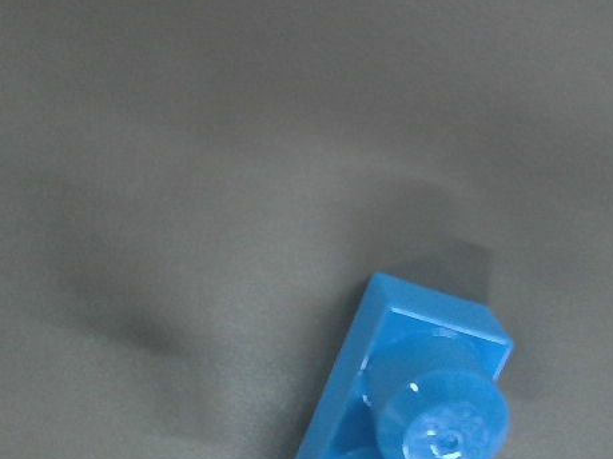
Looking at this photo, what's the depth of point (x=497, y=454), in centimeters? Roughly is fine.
Approximately 18 centimeters.
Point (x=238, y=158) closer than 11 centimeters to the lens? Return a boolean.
False
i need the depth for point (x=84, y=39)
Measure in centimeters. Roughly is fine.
Approximately 14 centimeters.
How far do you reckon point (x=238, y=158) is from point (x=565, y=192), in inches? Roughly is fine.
Approximately 3 inches.
